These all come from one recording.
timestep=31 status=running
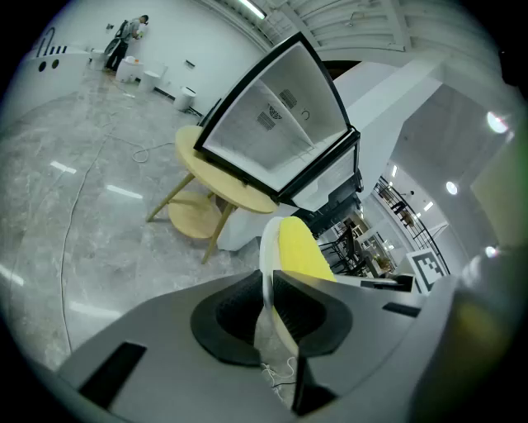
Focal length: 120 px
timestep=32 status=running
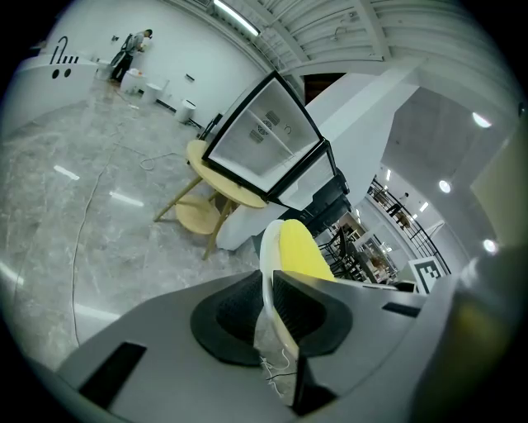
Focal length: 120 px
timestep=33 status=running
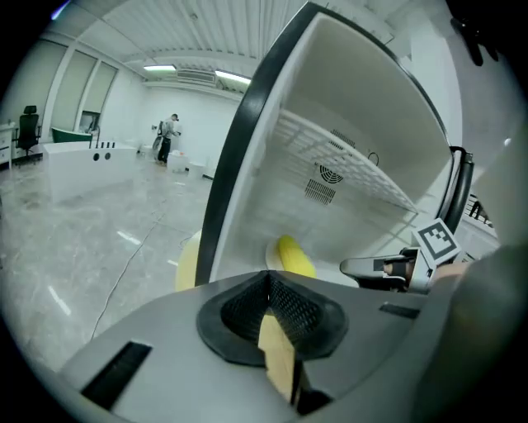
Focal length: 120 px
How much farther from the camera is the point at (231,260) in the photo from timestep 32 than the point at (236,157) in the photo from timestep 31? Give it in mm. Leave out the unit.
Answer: 703
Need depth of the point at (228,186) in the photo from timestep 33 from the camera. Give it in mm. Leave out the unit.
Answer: 98
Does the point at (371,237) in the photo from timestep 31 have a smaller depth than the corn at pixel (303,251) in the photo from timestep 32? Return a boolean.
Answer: false
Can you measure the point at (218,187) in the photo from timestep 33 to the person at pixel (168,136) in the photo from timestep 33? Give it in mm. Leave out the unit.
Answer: 4298
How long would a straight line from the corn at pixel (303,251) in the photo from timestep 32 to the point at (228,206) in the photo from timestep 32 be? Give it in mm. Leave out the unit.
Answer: 698
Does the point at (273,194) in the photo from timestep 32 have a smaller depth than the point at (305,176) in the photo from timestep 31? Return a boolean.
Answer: false
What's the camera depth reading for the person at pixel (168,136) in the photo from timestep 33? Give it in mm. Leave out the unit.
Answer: 2694
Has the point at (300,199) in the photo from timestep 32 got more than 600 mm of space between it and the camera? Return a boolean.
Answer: true
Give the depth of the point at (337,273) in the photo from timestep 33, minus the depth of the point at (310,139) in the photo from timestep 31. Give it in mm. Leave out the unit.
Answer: -210
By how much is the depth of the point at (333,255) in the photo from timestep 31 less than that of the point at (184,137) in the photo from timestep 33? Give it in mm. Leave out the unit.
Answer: 408
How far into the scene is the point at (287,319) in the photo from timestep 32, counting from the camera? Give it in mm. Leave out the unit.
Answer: 80
